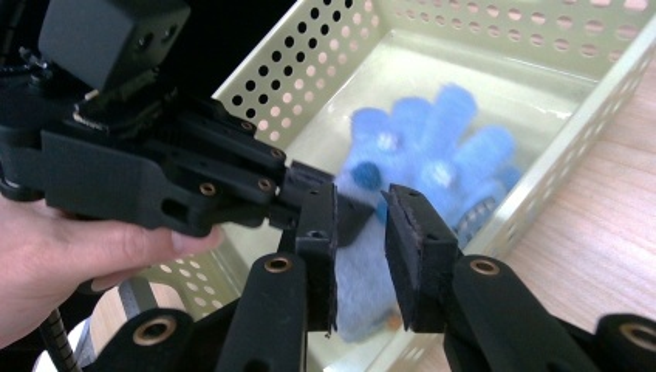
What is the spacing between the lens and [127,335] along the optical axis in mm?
57

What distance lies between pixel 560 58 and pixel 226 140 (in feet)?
0.684

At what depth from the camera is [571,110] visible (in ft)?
0.658

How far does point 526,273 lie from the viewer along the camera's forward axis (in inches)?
6.99

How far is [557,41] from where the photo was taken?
20.3cm

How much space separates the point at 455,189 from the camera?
0.157 metres

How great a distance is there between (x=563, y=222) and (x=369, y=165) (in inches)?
4.65

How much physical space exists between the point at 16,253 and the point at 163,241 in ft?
0.135

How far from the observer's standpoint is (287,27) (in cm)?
24.6

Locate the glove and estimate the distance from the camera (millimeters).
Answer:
(432,146), 158 millimeters

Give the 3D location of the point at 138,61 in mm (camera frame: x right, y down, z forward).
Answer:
(-55, -37, 97)

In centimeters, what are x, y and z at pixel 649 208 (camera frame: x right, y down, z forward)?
(16.0, 1.1, 16.6)

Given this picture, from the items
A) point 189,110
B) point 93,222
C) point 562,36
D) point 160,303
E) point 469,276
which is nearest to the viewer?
point 469,276

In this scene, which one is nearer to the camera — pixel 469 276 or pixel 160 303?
pixel 469 276

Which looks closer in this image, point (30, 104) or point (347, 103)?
point (30, 104)

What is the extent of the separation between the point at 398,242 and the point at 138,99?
0.096 meters

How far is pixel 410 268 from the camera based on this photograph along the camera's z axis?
0.083 metres

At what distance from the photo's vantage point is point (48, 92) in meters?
0.095
